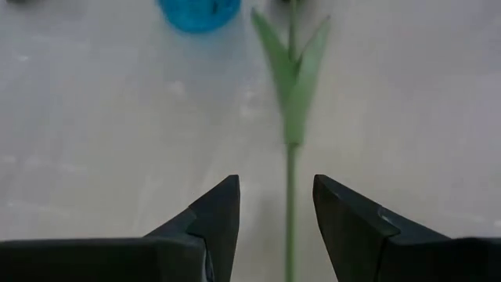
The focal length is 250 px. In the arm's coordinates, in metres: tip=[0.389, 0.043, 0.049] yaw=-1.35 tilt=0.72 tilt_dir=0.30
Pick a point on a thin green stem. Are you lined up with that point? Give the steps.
Thin green stem: at (291, 195)
Going straight down, the gripper lands at: (275, 204)
Error right in the image: about 0.010 m
Error up in the image: about 0.005 m
Image right, in the arm's axes = (cos(yaw), sin(yaw)) = (cos(-1.35), sin(-1.35)) = (0.219, -0.976)
Image up, in the arm's axes = (-sin(yaw), cos(yaw)) = (0.976, 0.219)
Move = error right * image right + error up * image up = 0.010 * (0.219, -0.976) + 0.005 * (0.976, 0.219) = (0.007, -0.009) m
New position = tip + move = (0.389, 0.043) + (0.007, -0.009) = (0.396, 0.034) m
Distance to move = sqrt(0.007^2 + (-0.009)^2) = 0.011 m
Lined up (within 0.02 m)? 0.011 < 0.02, so yes
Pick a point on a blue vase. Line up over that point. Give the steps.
Blue vase: at (199, 12)
Going straight down, the gripper lands at: (275, 204)
Error right in the image: about -0.050 m
Error up in the image: about 0.132 m
Image right, in the arm's axes = (cos(yaw), sin(yaw)) = (cos(-1.35), sin(-1.35)) = (0.219, -0.976)
Image up, in the arm's axes = (-sin(yaw), cos(yaw)) = (0.976, 0.219)
Move = error right * image right + error up * image up = -0.050 * (0.219, -0.976) + 0.132 * (0.976, 0.219) = (0.118, 0.078) m
New position = tip + move = (0.389, 0.043) + (0.118, 0.078) = (0.507, 0.121) m
Distance to move = sqrt(0.118^2 + 0.078^2) = 0.141 m
Lined up before the move (within 0.02 m)? 0.141 >= 0.02, so no
